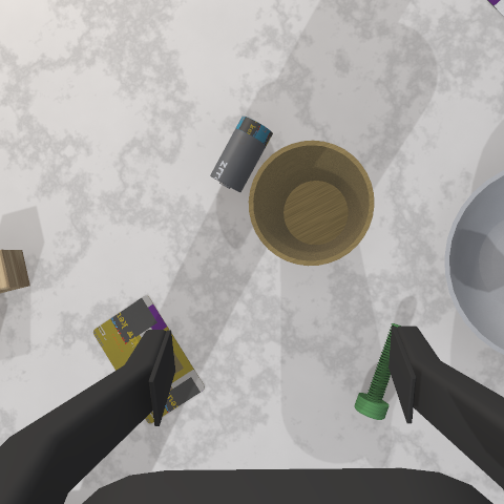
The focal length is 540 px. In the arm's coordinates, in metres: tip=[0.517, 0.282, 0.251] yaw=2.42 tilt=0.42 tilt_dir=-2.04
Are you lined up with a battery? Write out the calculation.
Battery: at (242, 153)
Spot straight below the gripper: (317, 292)
Gap right in the image ≈ -0.051 m
Gap up in the image ≈ 0.102 m
Image right, in the arm's axes = (cos(yaw), sin(yaw)) = (cos(2.42), sin(2.42)) = (-0.751, 0.661)
Image up, in the arm's axes = (-sin(yaw), cos(yaw)) = (-0.661, -0.751)
Move = gap right × image right + gap up × image up = -0.051 × (-0.751, 0.661) + 0.102 × (-0.661, -0.751) = (-0.029, -0.110) m
Target = tip + move = (0.517, 0.282) + (-0.029, -0.110) = (0.488, 0.172) m
Distance to move = √((-0.029)² + (-0.110)²) = 0.114 m
Lined up (within 0.02 m)? 0.114 ≥ 0.02, so no
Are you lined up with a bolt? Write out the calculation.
Bolt: at (377, 387)
Spot straight below the gripper: (317, 292)
Gap right in the image ≈ 0.042 m
Gap up in the image ≈ -0.066 m
Image right, in the arm's axes = (cos(yaw), sin(yaw)) = (cos(2.42), sin(2.42)) = (-0.751, 0.661)
Image up, in the arm's axes = (-sin(yaw), cos(yaw)) = (-0.661, -0.751)
Move = gap right × image right + gap up × image up = 0.042 × (-0.751, 0.661) + (-0.066) × (-0.661, -0.751) = (0.012, 0.077) m
Target = tip + move = (0.517, 0.282) + (0.012, 0.077) = (0.529, 0.359) m
Distance to move = √(0.012² + 0.077²) = 0.078 m
Lined up (within 0.02 m)? 0.078 ≥ 0.02, so no
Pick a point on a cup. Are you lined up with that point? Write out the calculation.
Cup: at (311, 203)
Spot straight below the gripper: (317, 292)
Gap right in the image ≈ -0.003 m
Gap up in the image ≈ 0.067 m
Image right, in the arm's axes = (cos(yaw), sin(yaw)) = (cos(2.42), sin(2.42)) = (-0.751, 0.661)
Image up, in the arm's axes = (-sin(yaw), cos(yaw)) = (-0.661, -0.751)
Move = gap right × image right + gap up × image up = -0.003 × (-0.751, 0.661) + 0.067 × (-0.661, -0.751) = (-0.042, -0.052) m
Target = tip + move = (0.517, 0.282) + (-0.042, -0.052) = (0.475, 0.230) m
Distance to move = √((-0.042)² + (-0.052)²) = 0.067 m
Lined up (within 0.02 m)? 0.067 ≥ 0.02, so no
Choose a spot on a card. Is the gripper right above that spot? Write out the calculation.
Card: at (127, 335)
Spot straight below the gripper: (317, 292)
Gap right in the image ≈ -0.148 m
Gap up in the image ≈ -0.032 m
Image right, in the arm's axes = (cos(yaw), sin(yaw)) = (cos(2.42), sin(2.42)) = (-0.751, 0.661)
Image up, in the arm's axes = (-sin(yaw), cos(yaw)) = (-0.661, -0.751)
Move = gap right × image right + gap up × image up = -0.148 × (-0.751, 0.661) + (-0.032) × (-0.661, -0.751) = (0.132, -0.074) m
Target = tip + move = (0.517, 0.282) + (0.132, -0.074) = (0.649, 0.208) m
Distance to move = √(0.132² + (-0.074)²) = 0.151 m
Lined up (within 0.02 m)? 0.151 ≥ 0.02, so no
